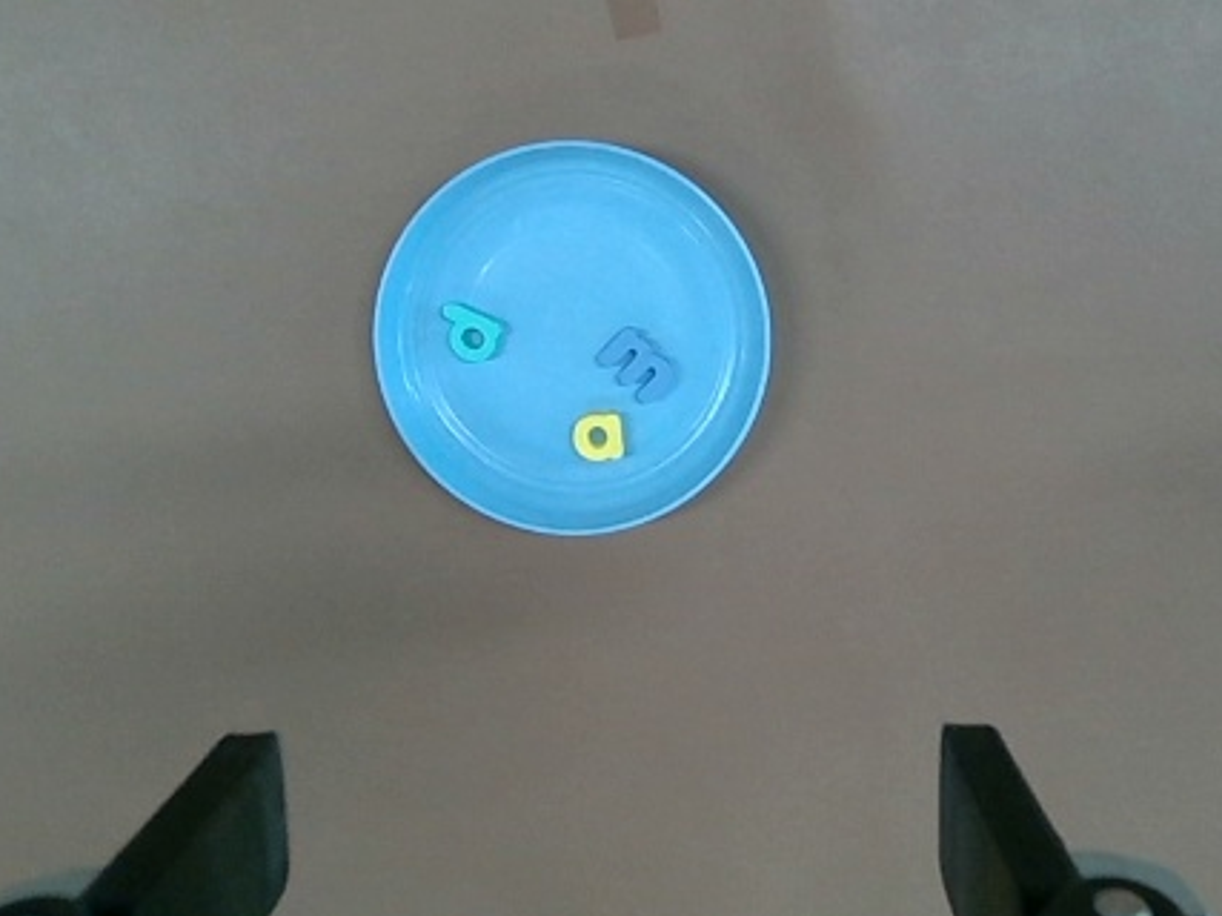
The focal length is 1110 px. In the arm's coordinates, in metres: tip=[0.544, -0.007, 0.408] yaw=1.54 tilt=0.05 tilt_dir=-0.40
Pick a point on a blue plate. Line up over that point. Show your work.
Blue plate: pixel (573, 333)
Going straight down, the gripper lands at: (682, 342)
Offset right in the picture ~ -0.056 m
Offset up in the picture ~ 0.006 m
Picture right, in the arm's axes = (cos(yaw), sin(yaw)) = (cos(1.54), sin(1.54)) = (0.031, 1.000)
Picture up, in the arm's axes = (-sin(yaw), cos(yaw)) = (-1.000, 0.031)
Move = offset right * picture right + offset up * picture up = -0.056 * (0.031, 1.000) + 0.006 * (-1.000, 0.031) = (-0.008, -0.056) m
Goal = tip + move = (0.544, -0.007) + (-0.008, -0.056) = (0.536, -0.063) m
Length of the move = sqrt((-0.008)**2 + (-0.056)**2) = 0.057 m
Already lined up (within 0.02 m)? 0.057 >= 0.02, so no
